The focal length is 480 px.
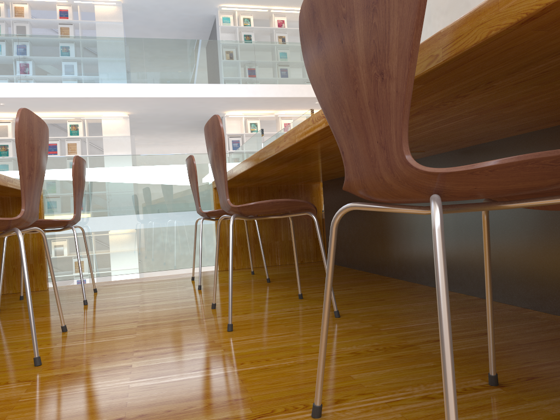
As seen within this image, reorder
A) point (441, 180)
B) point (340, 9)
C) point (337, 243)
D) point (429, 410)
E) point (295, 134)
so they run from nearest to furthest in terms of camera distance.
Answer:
1. point (441, 180)
2. point (340, 9)
3. point (429, 410)
4. point (295, 134)
5. point (337, 243)

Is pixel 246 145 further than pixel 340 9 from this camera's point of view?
Yes

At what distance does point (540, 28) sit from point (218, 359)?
989mm

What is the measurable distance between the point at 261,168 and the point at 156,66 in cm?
641

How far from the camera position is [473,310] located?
1583 millimetres

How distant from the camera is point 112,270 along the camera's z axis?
308 centimetres

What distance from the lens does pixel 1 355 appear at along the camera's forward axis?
140 centimetres

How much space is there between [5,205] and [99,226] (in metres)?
0.54

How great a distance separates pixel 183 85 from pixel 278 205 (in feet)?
22.0

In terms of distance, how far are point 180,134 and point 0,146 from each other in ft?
12.8

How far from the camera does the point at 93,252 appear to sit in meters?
3.04

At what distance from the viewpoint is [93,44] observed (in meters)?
7.58

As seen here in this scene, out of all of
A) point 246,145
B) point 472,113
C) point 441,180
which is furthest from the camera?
point 246,145

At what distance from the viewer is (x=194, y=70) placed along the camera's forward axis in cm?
797

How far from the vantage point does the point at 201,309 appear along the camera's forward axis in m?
1.91

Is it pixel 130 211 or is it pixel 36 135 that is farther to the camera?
pixel 130 211

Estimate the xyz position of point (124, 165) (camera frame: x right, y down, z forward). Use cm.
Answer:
(-100, -28, 312)

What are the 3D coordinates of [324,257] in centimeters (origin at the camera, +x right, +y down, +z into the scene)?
(15, 16, 163)

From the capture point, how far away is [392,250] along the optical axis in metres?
2.40

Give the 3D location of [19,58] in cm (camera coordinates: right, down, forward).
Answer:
(-392, -228, 730)

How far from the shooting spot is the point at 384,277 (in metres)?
2.46

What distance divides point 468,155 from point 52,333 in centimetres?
160

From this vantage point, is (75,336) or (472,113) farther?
(75,336)
